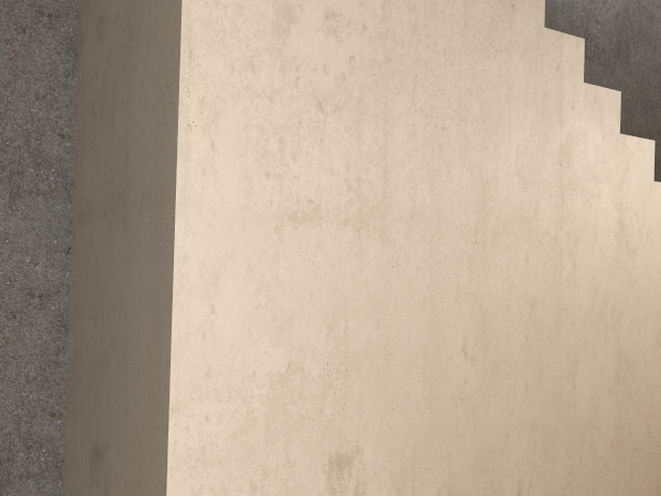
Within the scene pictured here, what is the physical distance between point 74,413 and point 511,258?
5.65ft

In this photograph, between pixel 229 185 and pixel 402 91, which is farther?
pixel 402 91

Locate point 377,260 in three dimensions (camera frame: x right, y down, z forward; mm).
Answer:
(160, 43, 3266)

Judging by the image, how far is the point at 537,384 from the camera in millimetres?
3743

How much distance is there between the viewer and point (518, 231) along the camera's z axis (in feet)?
12.1

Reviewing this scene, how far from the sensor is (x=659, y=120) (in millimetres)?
5612

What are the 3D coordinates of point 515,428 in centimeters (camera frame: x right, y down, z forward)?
(72, 70, 367)

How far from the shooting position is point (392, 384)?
3.29 meters

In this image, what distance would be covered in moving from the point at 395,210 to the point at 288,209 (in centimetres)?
45

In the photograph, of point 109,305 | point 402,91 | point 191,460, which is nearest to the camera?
point 191,460

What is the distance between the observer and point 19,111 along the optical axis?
11.0 feet

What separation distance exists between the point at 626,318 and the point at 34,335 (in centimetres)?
243

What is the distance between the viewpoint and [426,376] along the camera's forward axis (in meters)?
3.39

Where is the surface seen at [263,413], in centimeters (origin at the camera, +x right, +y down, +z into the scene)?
(-21, 52, 297)

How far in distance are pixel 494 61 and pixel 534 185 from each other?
1.67ft

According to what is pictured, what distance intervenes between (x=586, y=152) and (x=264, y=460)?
1.92 metres

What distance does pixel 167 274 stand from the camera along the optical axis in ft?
9.27

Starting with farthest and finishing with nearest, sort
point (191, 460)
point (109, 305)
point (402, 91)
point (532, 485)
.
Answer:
point (532, 485)
point (402, 91)
point (109, 305)
point (191, 460)

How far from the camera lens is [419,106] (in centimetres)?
340

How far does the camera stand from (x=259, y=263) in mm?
2979

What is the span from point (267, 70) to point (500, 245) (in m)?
1.18

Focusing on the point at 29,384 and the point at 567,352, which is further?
the point at 567,352

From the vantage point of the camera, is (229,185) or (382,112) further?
(382,112)
